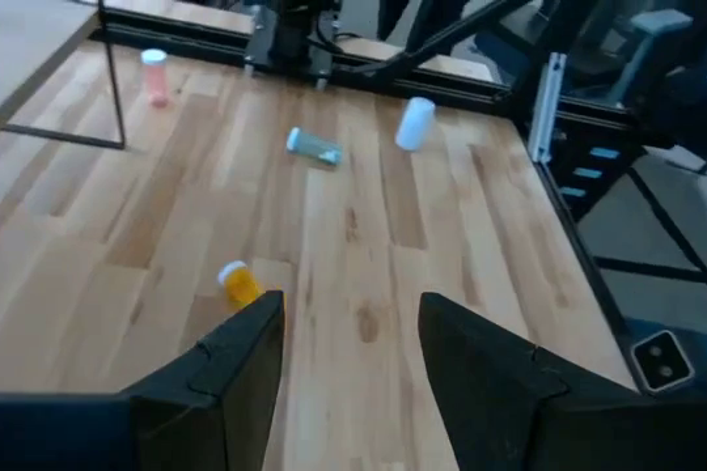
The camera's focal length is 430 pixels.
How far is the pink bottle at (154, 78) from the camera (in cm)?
48.2
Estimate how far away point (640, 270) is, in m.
1.79
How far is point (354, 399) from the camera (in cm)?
32.2
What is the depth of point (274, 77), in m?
0.61
